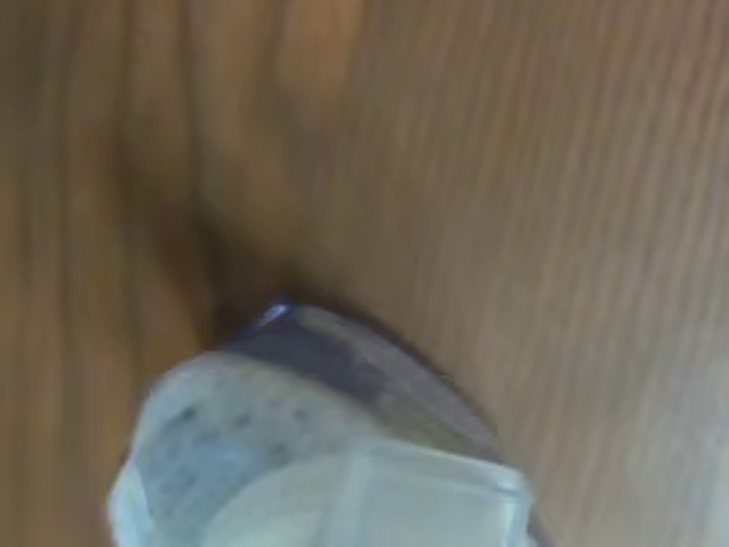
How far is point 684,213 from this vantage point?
0.708 feet

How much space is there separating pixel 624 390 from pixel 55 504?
156 mm

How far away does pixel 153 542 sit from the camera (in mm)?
234

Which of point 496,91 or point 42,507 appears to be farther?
point 42,507

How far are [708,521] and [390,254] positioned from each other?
0.10 meters

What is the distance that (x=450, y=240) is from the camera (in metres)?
0.22

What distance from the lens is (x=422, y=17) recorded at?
0.22 metres

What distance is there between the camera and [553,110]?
8.52 inches

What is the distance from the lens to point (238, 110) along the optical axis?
0.22 meters

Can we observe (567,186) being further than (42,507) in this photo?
No

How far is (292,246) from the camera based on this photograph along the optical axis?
0.23 meters

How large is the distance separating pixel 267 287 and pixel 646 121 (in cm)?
10.0

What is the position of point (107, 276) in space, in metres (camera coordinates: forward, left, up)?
(0.231, 0.068, -0.001)

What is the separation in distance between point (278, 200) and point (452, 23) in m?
0.06

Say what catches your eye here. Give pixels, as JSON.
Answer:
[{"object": "bottle", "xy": [325, 477]}]

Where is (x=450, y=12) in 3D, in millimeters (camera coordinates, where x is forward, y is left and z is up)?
(217, -20, 62)

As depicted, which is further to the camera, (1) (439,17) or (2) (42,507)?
(2) (42,507)

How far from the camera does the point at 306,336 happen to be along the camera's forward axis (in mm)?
227
